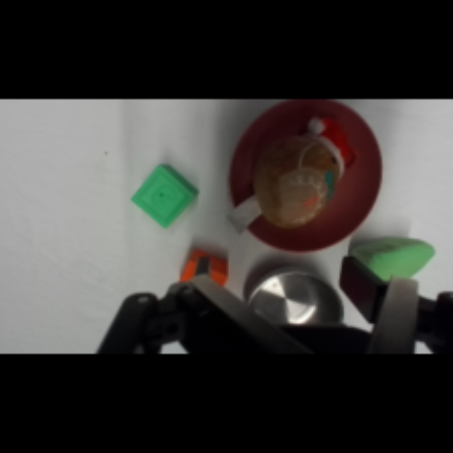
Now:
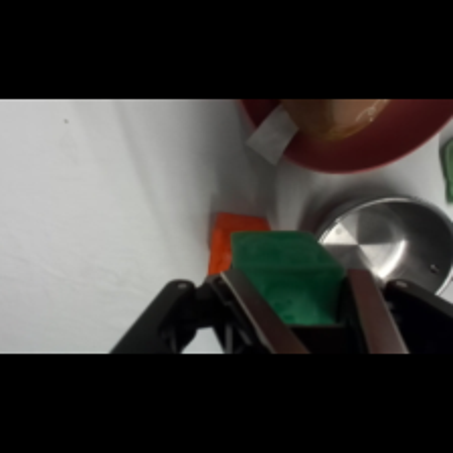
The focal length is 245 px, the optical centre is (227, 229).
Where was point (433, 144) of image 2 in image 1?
[345, 245]
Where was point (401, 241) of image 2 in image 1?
[313, 304]
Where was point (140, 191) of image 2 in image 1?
[143, 216]
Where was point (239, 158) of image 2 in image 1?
[220, 216]
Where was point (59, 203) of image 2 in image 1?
[77, 206]
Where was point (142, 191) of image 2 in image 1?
[145, 216]
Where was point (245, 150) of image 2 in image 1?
[226, 212]
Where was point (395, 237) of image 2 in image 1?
[310, 300]
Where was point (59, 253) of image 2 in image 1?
[60, 243]
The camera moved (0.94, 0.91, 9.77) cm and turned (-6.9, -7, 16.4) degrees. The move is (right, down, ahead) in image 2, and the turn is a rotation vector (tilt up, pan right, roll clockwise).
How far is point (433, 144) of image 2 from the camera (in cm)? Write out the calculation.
Same point in image 1: (345, 245)
Lens distortion: small
Without the rotation = (345, 245) rotated by (6.9, 7, -16.4) degrees = (381, 175)
Shift in x = 381 - 433 = -52 px
Pixels from centre = 381 - 227 = 154 px
Depth = (focal length · move right - pixels from centre · move ahead) / shift = (245 · 0.94 - 154 · 9.77) / (-52) = (230.3 - 1504.58) / (-52) = -1274.28 / (-52) = 24.5 cm
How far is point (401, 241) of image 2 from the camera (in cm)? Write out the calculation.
Same point in image 1: (313, 304)
Lens distortion: small
Without the rotation = (313, 304) rotated by (6.9, 7, -16.4) degrees = (360, 244)
Shift in x = 360 - 401 = -41 px
Pixels from centre = 360 - 227 = 133 px
Depth = (focal length · move right - pixels from centre · move ahead) / shift = (245 · 0.94 - 133 · 9.77) / (-41) = (230.3 - 1299.41) / (-41) = -1069.11 / (-41) = 26.1 cm
